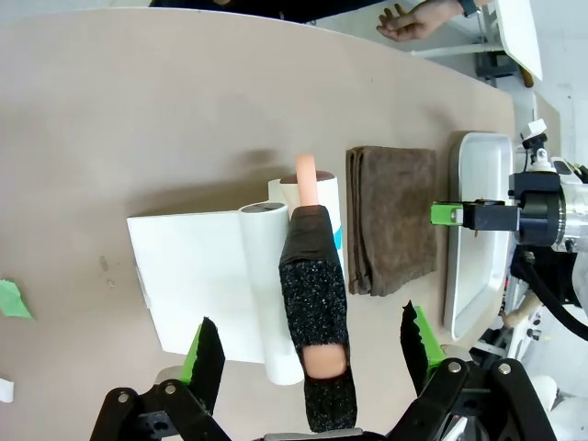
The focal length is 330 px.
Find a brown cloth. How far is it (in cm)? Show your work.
Pixel: (390, 181)
Edge pixels: (391, 148), (391, 292)
Span in the image = 292 − 148 = 144 px
True span ≈ 16.4 cm
Depth = focal length × true span / span in the image = 330 × 16.4 / 144 = 37.6 cm
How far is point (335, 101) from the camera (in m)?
0.294
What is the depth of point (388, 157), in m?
0.343
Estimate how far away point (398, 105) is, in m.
0.358
